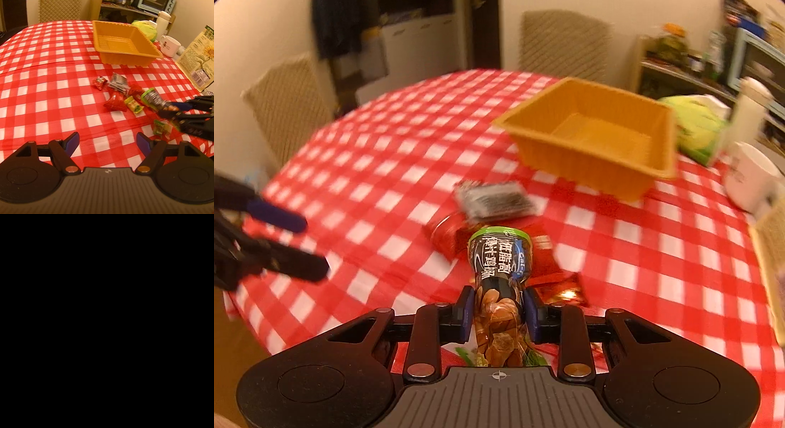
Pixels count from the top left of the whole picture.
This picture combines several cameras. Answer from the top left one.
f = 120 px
> How far is the green-capped snack pack @ x=152, y=97 away from the orange tray @ x=124, y=44?
My estimate is 33.3 centimetres.
> Depth of the green-capped snack pack @ x=152, y=97 from the viewer?
Looks like 24.1 centimetres.
